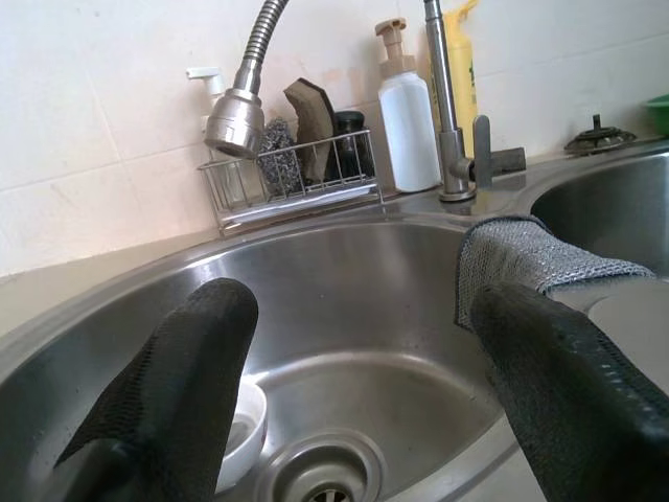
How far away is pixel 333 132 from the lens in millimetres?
455

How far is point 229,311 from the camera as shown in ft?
0.29

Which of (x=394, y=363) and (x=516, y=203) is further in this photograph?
(x=394, y=363)

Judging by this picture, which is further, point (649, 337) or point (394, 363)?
point (394, 363)

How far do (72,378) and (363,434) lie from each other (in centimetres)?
25.3

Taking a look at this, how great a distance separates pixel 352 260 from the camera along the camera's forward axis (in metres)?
0.46

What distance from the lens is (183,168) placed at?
0.53 meters

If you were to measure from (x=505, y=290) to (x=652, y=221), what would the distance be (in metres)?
0.46

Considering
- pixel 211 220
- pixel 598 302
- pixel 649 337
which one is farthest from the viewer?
pixel 211 220

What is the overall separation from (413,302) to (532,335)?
14.13 inches

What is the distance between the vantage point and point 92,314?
371mm

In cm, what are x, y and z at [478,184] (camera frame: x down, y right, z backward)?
(-6.4, 13.7, -41.1)

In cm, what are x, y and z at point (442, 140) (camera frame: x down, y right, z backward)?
(-11.0, 10.7, -42.8)

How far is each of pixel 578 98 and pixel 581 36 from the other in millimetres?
71

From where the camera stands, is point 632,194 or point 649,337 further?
point 632,194

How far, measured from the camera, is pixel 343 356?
482mm

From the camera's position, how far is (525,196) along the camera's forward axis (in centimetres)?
41.4

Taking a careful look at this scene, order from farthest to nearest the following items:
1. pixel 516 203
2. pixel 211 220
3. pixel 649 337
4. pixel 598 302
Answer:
pixel 211 220
pixel 516 203
pixel 598 302
pixel 649 337

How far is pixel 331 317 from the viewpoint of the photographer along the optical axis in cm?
47.4

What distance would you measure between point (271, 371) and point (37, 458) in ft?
0.73

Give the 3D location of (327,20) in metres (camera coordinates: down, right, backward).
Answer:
(-0.264, -0.010, -0.487)

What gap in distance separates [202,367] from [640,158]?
1.732 feet

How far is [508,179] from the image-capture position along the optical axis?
0.48 m
